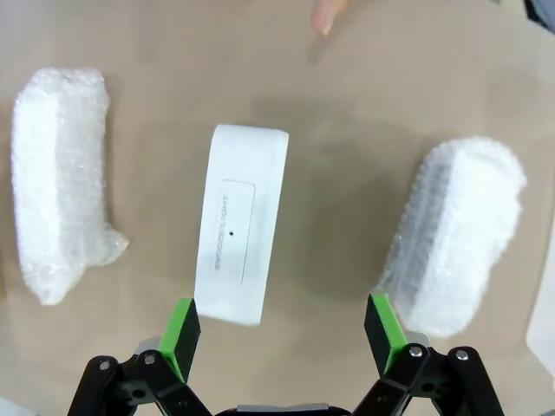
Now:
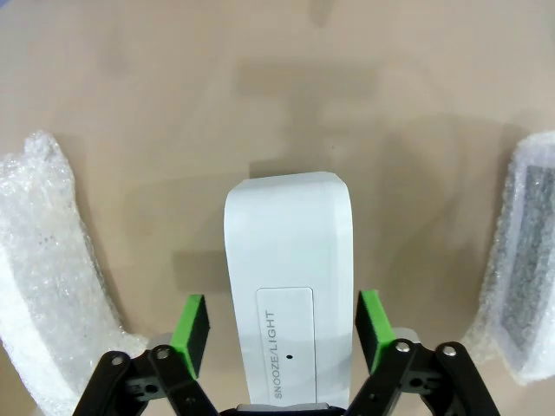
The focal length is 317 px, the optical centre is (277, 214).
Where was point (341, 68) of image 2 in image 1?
[311, 75]
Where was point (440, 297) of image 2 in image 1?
[355, 256]
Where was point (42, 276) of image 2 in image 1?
[72, 159]
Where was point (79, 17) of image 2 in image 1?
out of view
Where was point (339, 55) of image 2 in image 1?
[312, 66]
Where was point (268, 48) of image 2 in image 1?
[266, 52]
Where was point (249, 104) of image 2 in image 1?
[244, 84]
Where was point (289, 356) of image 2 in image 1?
[231, 233]
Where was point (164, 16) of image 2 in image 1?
[204, 13]
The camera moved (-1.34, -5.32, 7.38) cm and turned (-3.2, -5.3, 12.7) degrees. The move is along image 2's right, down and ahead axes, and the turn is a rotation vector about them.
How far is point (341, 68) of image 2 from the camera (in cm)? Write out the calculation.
Same point in image 1: (311, 75)
Lens distortion: too large to triangulate
Estimated depth ≈ 16.1 cm
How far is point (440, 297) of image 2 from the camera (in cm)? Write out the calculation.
Same point in image 1: (355, 256)
Lens distortion: too large to triangulate
Estimated depth ≈ 19.2 cm
